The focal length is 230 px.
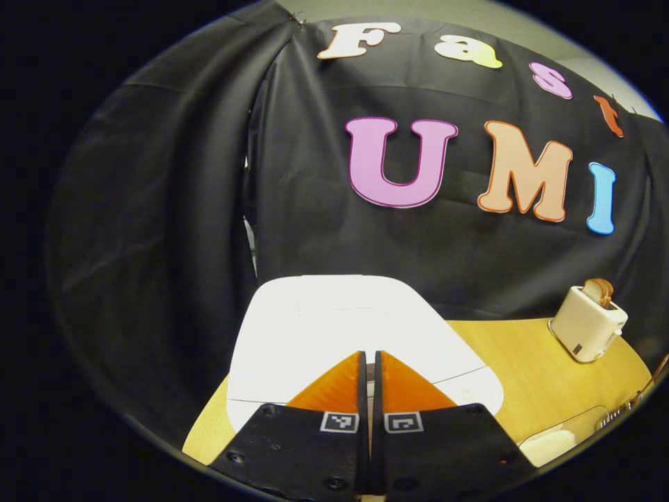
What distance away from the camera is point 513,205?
503 millimetres

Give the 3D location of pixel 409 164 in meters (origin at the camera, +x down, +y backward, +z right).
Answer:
(-0.292, -0.582, 0.210)

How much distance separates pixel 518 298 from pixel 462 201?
45.1cm

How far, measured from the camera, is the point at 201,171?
18.66 inches

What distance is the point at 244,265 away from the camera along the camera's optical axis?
0.714 meters

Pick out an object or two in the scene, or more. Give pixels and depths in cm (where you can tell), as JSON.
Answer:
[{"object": "wooden table", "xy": [541, 369], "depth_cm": 28.0}, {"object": "cream toaster", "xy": [587, 322]}, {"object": "rice cooker", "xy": [352, 335]}]

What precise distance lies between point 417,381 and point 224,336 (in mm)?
709

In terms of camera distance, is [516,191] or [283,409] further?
[516,191]

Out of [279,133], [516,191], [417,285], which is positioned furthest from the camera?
[417,285]

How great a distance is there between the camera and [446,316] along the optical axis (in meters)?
0.693

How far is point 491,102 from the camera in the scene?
41.1 cm

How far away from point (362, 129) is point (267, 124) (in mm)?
301

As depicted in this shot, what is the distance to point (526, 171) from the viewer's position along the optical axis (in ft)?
1.474

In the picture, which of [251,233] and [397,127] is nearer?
[397,127]

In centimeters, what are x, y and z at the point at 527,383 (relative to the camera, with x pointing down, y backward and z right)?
(33.7, -25.7, 40.1)

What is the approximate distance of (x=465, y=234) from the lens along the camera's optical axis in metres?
0.587

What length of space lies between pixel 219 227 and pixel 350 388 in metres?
0.605

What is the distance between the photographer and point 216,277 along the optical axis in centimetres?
59.2
